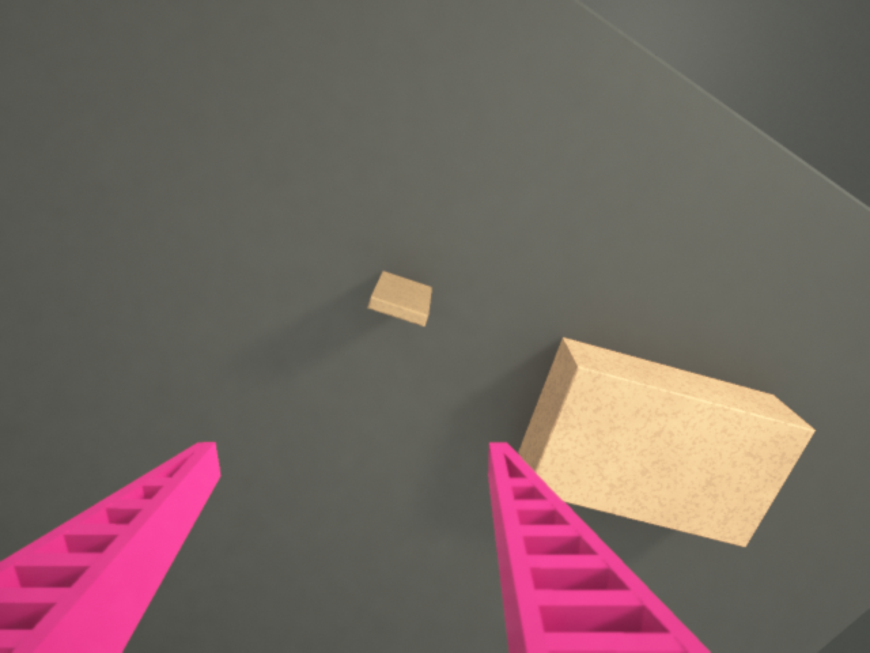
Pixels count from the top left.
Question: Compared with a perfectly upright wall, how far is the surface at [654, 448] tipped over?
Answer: About 90 degrees.

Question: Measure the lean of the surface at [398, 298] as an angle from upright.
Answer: About 1 degree.

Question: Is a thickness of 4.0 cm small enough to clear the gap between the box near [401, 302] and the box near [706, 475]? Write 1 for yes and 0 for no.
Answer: 1

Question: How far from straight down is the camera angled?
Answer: About 20 degrees.

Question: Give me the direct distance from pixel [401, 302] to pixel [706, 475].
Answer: About 20.4 cm.

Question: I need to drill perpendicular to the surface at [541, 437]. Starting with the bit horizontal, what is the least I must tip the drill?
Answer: About 1 degree.

